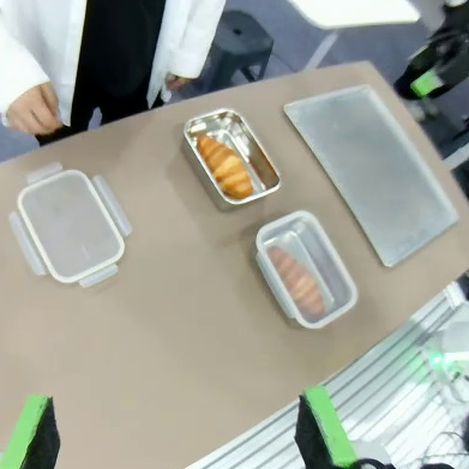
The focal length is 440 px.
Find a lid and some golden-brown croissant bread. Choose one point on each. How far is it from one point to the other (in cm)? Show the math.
Lid: pixel (74, 234), depth ~ 69.8 cm
Golden-brown croissant bread: pixel (223, 162), depth ~ 74.7 cm
Difference across the image ~ 28.3 cm
Depth difference = 74.7 - 69.8 = 4.9 cm
Distance = sqrt(difference across the image**2 + depth difference**2) = sqrt(28.3**2 + 4.9**2) = 28.7 cm
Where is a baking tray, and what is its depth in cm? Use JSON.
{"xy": [223, 125], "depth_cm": 80.7}
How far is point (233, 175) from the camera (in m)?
0.753
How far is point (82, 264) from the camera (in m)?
0.686
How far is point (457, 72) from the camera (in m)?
0.436
